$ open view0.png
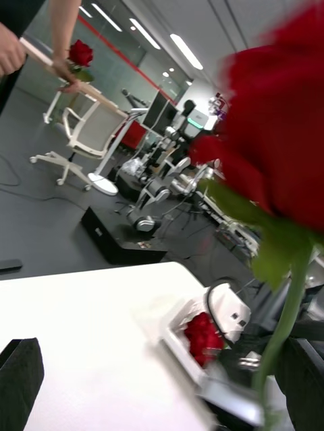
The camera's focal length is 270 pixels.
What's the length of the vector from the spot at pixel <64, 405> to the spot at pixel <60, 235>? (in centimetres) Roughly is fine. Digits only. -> 192
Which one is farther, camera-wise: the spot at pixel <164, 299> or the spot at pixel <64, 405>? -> spot at pixel <164, 299>
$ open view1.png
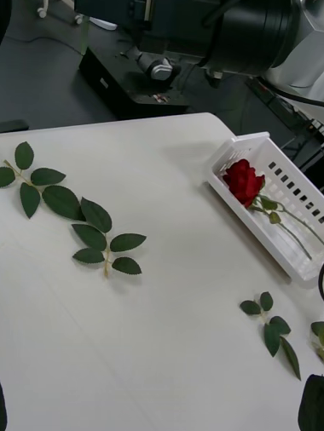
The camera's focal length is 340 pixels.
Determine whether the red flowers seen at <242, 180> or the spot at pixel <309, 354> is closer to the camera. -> spot at pixel <309, 354>
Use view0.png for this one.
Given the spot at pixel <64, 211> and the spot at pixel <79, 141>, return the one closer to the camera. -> spot at pixel <64, 211>
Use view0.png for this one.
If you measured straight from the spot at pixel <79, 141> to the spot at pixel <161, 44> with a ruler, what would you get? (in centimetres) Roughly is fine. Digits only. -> 395
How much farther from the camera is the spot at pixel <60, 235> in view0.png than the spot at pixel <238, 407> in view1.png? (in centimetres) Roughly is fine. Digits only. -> 168
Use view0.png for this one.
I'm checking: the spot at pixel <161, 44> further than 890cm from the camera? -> no
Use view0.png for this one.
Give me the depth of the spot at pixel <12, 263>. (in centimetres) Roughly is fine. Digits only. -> 155
